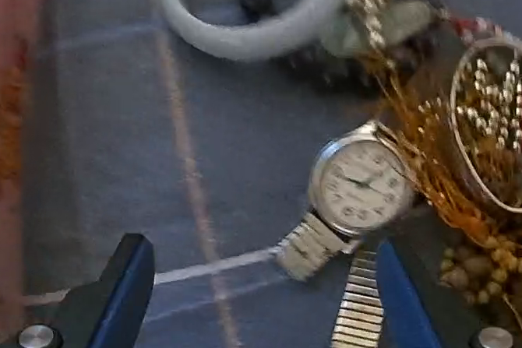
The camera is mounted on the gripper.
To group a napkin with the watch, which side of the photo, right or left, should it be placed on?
Right

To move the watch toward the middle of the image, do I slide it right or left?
Left

